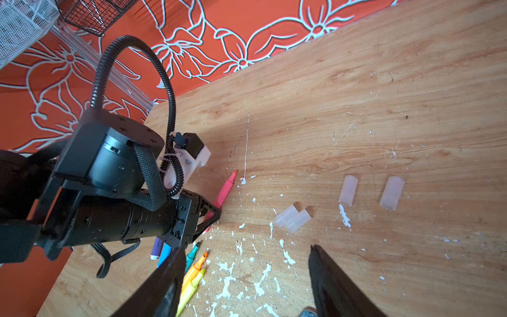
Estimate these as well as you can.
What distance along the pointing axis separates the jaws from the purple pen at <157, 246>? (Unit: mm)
Approx. 178mm
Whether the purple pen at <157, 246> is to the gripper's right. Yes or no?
No
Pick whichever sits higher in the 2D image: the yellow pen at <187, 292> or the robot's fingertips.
The robot's fingertips
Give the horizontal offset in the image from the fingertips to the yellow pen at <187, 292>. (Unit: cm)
9.0cm left
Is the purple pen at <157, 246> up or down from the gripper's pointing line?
Down
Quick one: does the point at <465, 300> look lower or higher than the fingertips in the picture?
Lower
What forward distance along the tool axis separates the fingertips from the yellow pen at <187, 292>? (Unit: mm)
Approx. 93mm
